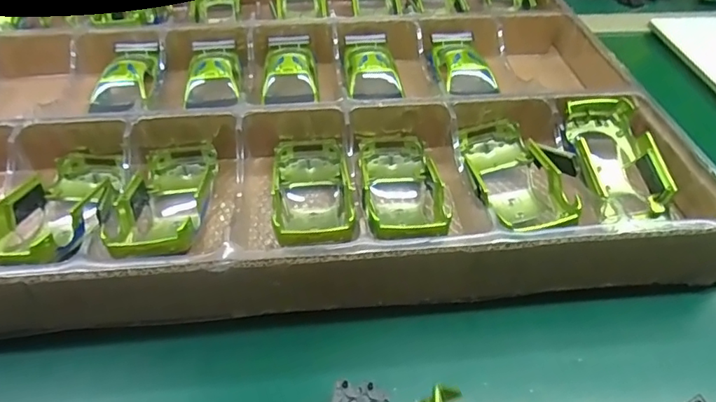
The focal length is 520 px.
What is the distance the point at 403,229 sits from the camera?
1.023 ft

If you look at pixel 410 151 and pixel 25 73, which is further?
pixel 25 73

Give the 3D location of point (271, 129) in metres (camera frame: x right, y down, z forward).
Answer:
(-0.068, -0.055, 0.406)

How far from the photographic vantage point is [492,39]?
0.502 m

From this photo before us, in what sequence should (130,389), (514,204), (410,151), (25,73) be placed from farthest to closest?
1. (25,73)
2. (410,151)
3. (514,204)
4. (130,389)

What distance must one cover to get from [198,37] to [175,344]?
30.7cm

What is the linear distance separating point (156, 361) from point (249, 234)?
0.329 feet

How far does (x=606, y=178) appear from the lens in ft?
1.312

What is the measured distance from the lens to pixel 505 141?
0.418m

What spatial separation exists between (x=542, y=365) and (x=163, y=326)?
0.226m

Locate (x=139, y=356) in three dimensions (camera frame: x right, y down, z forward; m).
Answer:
(-0.128, 0.091, 0.305)

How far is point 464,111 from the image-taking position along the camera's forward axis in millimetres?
418

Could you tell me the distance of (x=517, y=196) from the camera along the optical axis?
386mm

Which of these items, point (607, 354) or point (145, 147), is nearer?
point (607, 354)

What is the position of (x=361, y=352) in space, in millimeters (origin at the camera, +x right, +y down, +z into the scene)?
(2, 89, 304)

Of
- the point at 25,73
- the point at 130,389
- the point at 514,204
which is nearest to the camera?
the point at 130,389

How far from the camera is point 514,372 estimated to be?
0.973 feet

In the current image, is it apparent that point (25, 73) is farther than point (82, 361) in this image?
Yes

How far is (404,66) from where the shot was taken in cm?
51.5

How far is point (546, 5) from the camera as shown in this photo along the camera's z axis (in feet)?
1.802

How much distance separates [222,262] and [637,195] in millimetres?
301

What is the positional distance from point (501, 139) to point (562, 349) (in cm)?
17.7

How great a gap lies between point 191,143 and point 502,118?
0.811 feet
